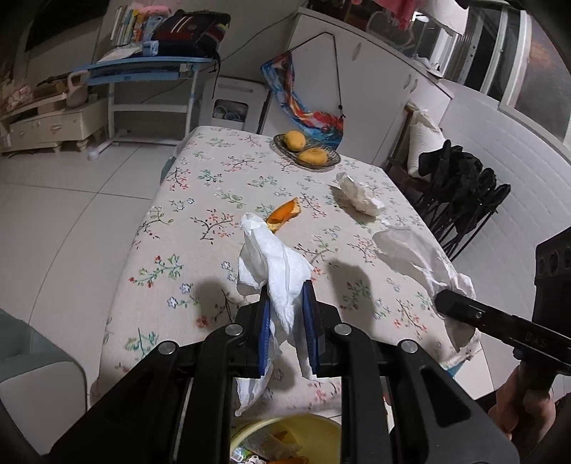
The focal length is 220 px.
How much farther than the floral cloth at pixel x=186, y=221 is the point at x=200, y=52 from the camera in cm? 45.8
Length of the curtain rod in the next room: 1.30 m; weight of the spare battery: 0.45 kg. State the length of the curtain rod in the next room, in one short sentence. The curtain rod in the next room is 1.30 m long.
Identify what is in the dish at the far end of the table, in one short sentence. Two yellow, rounded items that look like fruit are in it.
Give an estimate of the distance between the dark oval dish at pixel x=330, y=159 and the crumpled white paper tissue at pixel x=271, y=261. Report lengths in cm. 38.8
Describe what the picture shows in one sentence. Black gripper arms reach over a flower-patterned table holding crumpled white pieces, an orange item and a dish, in a room with a white tiled floor.
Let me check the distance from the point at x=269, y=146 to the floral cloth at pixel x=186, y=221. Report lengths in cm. 28.2
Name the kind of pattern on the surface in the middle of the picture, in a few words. A floral print on white.
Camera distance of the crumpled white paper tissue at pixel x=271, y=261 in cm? 11.3
